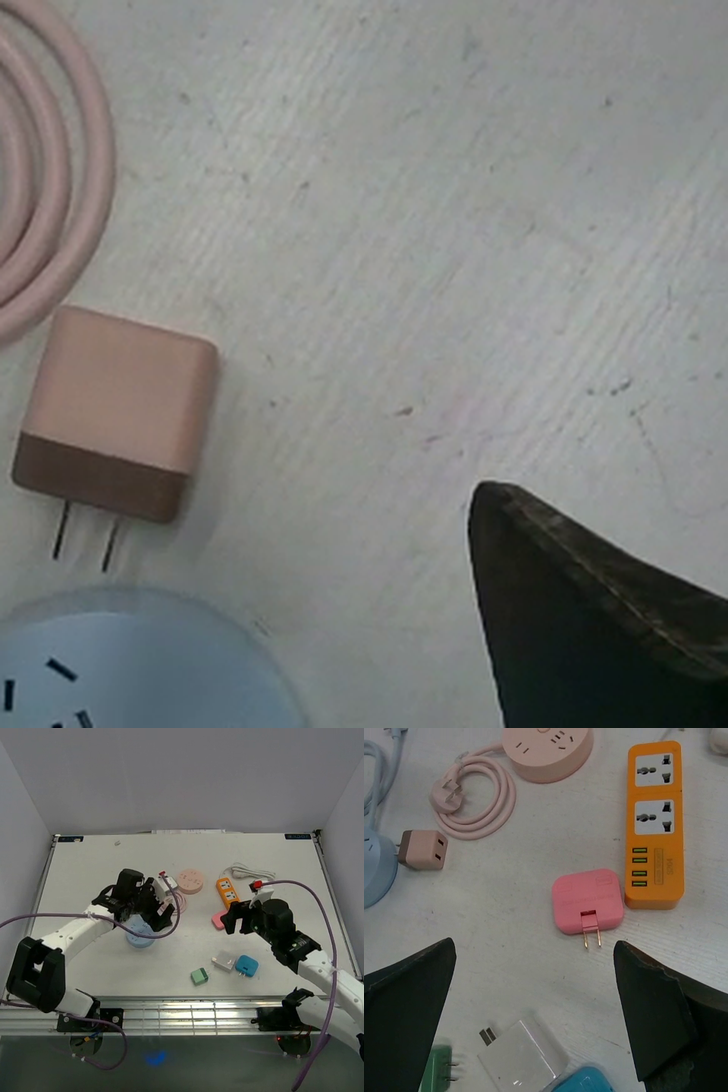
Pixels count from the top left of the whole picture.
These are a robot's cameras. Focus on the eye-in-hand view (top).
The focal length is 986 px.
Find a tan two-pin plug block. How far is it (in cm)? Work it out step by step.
Position in the image: (121, 417)
Opposite edges: (93, 505), (141, 323)
Size in pixels = √((141 - 93)² + (505 - 323)²) = 188 px
Real size ≈ 4.4 cm
Distance = focal length × real size / size in pixels = 986 × 4.4 / 188 = 23.1 cm
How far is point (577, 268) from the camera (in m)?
0.257
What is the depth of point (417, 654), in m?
0.257
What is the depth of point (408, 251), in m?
0.257
